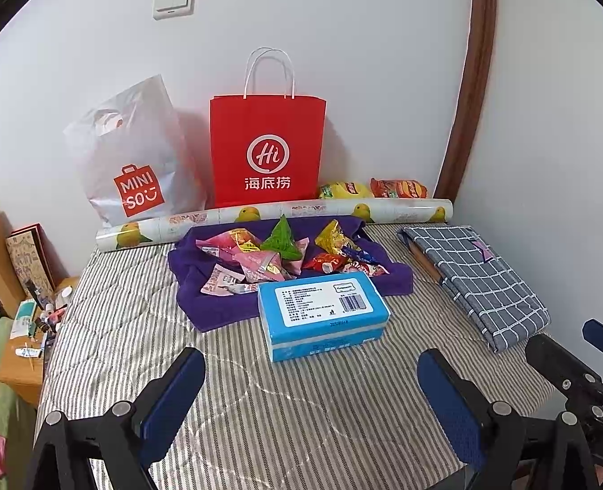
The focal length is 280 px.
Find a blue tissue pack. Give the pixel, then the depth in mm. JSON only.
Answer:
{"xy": [323, 315], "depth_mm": 318}

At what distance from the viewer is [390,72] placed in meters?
0.580

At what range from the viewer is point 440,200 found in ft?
2.230

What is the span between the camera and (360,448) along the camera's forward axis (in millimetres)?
230

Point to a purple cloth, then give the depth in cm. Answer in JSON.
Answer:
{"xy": [209, 303], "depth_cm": 34.8}

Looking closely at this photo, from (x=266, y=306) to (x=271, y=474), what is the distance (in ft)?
0.643

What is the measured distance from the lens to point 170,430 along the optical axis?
0.068m

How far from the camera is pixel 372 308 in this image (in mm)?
334

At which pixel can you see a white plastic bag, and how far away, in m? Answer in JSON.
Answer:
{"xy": [137, 165], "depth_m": 0.434}

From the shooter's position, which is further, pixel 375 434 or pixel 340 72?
pixel 340 72

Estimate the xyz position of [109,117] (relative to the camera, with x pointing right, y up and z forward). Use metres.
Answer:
(-0.325, 0.227, 0.348)

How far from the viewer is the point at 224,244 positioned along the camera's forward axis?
425mm

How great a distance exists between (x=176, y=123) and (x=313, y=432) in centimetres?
56.3

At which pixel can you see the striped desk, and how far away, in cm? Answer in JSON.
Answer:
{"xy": [316, 446], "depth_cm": 23.2}

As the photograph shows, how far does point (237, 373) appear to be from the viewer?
301mm

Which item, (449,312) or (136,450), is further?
(449,312)

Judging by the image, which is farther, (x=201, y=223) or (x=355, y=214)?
(x=355, y=214)

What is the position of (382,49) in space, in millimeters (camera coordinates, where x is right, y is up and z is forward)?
(192, 494, 538)

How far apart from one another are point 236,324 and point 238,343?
0.108 feet

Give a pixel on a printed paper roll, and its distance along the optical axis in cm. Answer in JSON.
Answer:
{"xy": [272, 211], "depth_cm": 54.7}

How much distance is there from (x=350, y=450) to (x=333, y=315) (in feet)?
0.525

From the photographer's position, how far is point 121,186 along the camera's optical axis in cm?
45.3

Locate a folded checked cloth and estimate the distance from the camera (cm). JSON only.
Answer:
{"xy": [477, 276], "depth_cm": 46.6}
